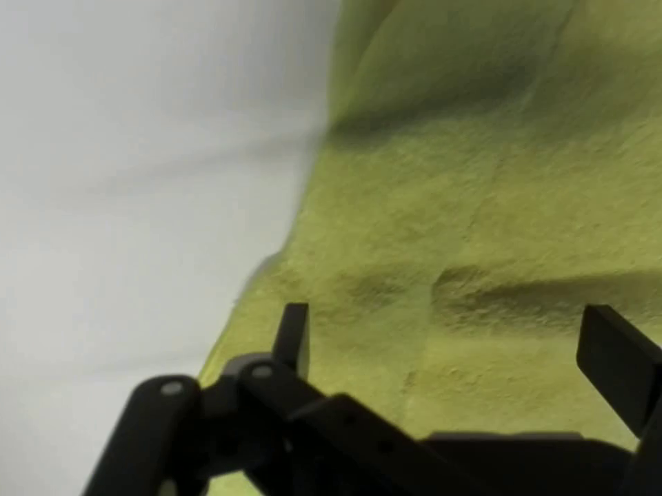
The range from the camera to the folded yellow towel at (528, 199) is 21.4 cm.
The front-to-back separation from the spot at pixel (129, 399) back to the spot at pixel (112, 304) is 14.7 cm.
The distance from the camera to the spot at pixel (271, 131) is 21.7 cm.
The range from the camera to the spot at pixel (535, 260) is 22.3 cm.
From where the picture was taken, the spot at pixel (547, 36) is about 18.8 cm away.
